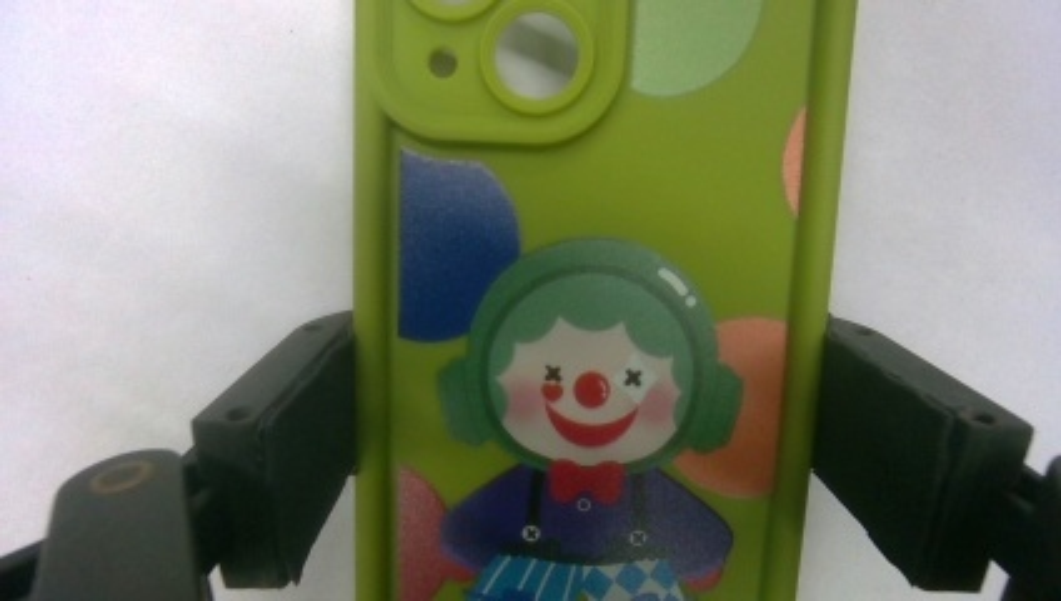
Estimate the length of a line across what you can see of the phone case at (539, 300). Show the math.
Physical span ≈ 6.7 cm
Edge pixels: (356, 300), (824, 300)
Apparent span = 824 − 356 = 468 px
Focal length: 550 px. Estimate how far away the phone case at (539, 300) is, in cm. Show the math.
Depth = focal length × physical span ÷ apparent span = 550 × 6.7 ÷ 468 = 7.9 cm
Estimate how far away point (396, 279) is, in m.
0.08
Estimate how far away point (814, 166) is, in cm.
7.5
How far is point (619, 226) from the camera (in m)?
0.08
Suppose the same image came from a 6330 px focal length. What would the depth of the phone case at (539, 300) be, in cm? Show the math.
Depth = focal length × physical span ÷ apparent span = 6330 × 6.7 ÷ 468 = 90.6 cm
